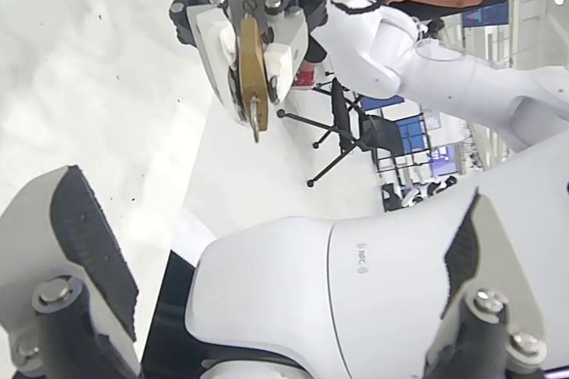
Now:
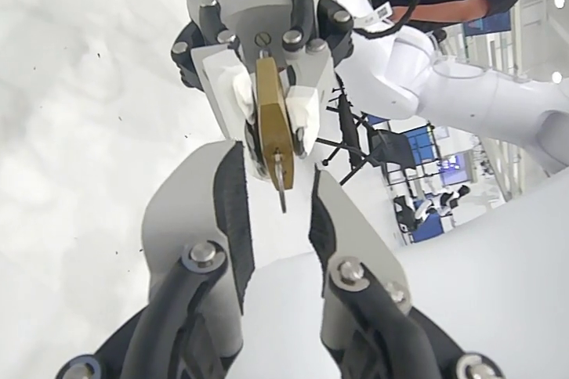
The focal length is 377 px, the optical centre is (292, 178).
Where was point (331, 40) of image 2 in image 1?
[307, 8]
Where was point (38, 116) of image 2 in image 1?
[43, 67]
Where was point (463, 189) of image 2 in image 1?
[451, 179]
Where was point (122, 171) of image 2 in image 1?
[118, 126]
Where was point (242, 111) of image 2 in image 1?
[226, 59]
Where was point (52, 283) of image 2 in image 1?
hidden
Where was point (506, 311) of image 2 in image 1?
hidden
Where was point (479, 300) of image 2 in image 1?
[438, 261]
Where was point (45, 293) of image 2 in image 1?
hidden
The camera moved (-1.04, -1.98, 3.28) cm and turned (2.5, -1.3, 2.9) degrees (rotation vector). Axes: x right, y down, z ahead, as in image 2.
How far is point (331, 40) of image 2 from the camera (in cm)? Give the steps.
In image 1: (307, 8)
Lens distortion: small
Without the rotation = (307, 8) rotated by (-2.5, 1.3, -2.9) degrees = (307, 27)
Disparity in x = 307 - 331 = -24 px
Pixels from centre = 307 - 292 = 15 px
Depth = (focal length * move right - pixels from centre * move ahead) / disparity = (377 * (-1.04) - 15 * 3.28) / (-24) = (-392.08 - 49.2) / (-24) = -441.28 / (-24) = 18.4 cm
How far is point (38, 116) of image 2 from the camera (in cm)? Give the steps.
In image 1: (43, 67)
Lens distortion: too large to triangulate
Depth: about 26.6 cm
